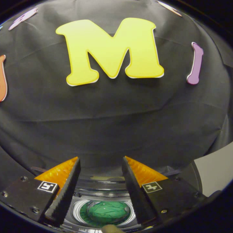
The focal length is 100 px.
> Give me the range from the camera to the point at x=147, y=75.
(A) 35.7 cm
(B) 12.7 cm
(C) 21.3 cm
(A) 35.7 cm
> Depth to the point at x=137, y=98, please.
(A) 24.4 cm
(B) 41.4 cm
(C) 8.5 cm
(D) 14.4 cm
(B) 41.4 cm
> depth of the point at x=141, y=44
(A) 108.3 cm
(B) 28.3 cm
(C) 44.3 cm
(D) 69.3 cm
(B) 28.3 cm
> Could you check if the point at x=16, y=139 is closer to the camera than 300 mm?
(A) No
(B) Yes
(A) No
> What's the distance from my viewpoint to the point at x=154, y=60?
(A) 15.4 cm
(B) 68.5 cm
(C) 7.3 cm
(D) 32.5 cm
(D) 32.5 cm
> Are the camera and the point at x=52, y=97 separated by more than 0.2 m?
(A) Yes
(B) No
(A) Yes
